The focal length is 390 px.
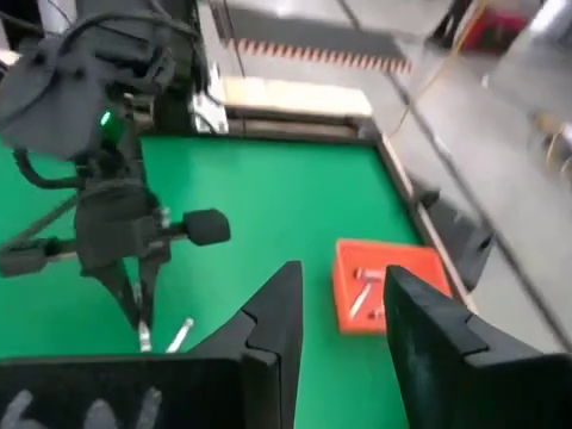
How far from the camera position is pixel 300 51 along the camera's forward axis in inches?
100.07

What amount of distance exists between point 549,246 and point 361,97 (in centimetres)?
182.0

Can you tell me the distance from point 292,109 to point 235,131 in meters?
0.135

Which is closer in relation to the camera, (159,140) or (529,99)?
(159,140)

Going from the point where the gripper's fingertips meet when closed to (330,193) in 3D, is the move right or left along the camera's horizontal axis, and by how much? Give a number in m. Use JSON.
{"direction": "right", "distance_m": 0.057}

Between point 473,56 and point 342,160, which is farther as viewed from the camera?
point 473,56

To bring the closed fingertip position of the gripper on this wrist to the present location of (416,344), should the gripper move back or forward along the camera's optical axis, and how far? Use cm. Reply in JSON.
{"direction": "back", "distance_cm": 3.0}

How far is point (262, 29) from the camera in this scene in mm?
2564

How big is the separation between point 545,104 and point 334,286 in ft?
11.667

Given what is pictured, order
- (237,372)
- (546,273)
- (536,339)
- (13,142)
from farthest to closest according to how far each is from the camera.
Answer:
1. (546,273)
2. (536,339)
3. (13,142)
4. (237,372)

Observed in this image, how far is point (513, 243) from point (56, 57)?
217.9 cm

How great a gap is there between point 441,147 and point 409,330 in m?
2.473

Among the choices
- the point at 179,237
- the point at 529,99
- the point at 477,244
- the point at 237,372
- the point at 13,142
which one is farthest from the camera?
the point at 529,99

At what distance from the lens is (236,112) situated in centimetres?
66.2

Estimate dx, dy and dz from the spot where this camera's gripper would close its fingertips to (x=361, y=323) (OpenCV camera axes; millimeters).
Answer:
(76, 114, 358)

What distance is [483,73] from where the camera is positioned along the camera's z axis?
3195mm

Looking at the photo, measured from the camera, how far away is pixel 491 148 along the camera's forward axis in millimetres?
2496

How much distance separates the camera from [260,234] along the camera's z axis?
1.784 feet

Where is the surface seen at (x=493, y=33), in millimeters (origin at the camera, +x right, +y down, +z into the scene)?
(1788, -1552, 3189)

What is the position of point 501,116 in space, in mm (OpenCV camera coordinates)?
(1626, -743, 2804)

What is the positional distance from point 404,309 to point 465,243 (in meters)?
1.060

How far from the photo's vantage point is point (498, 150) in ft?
8.196

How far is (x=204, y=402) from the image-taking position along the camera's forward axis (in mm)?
37

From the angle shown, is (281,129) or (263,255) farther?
(281,129)

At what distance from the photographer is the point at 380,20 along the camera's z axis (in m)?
3.201

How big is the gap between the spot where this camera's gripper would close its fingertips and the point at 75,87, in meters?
0.262

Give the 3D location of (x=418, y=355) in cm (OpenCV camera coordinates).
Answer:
(2.7, 2.9, 7.8)
